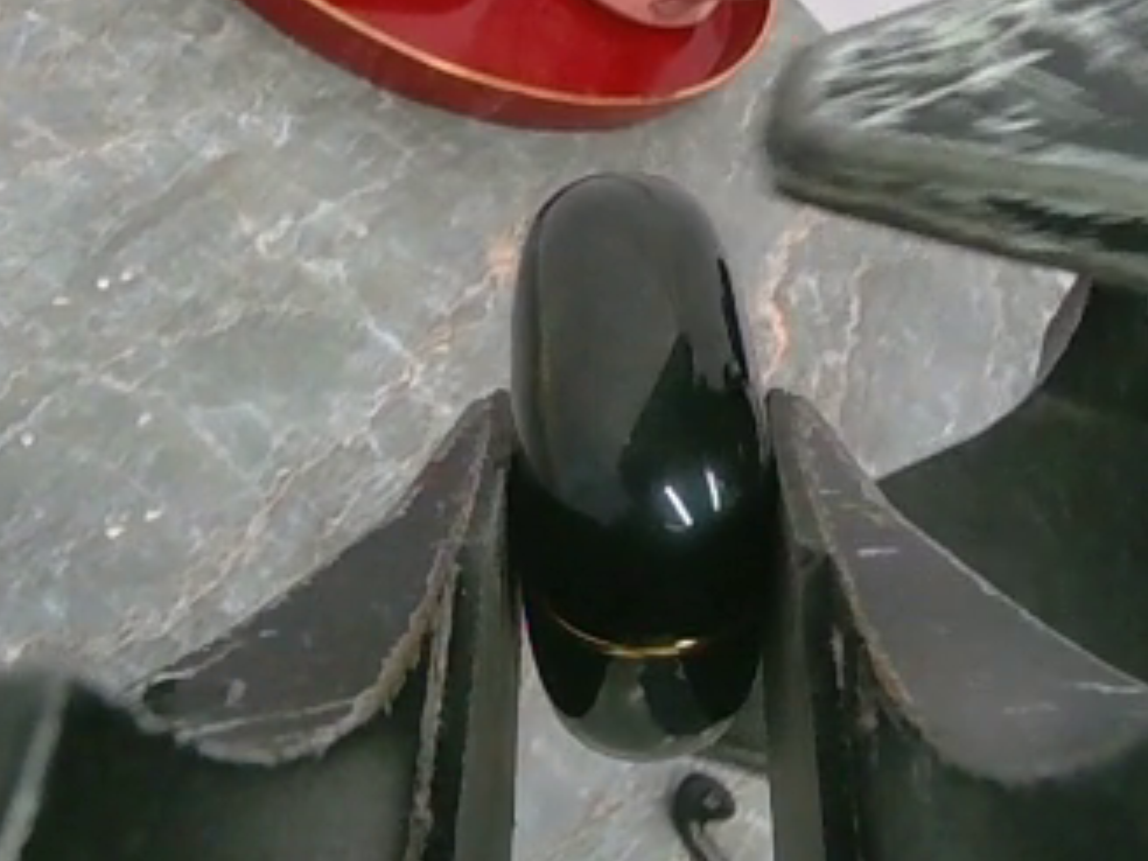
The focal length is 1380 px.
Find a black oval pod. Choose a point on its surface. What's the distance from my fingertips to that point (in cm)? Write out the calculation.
Where the fingertips would meet: pixel (655, 434), depth ≈ 14.9 cm
Black oval pod: pixel (645, 470), depth ≈ 11.0 cm
Ahead = object depth − fingertip depth = 11.0 − 14.9 = -3.9 cm
Right of the fingertips ≈ 0.0 cm
Down from the fingertips ≈ -0.2 cm
Total distance = √(ahead² + right² + down²) = √((-3.9)² + 0.0² + (-0.2)²) = 3.9 cm
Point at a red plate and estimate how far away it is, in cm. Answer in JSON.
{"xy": [467, 22], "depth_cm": 53.6}
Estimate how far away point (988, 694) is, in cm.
7.7
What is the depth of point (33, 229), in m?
0.39
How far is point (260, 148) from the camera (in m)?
0.45
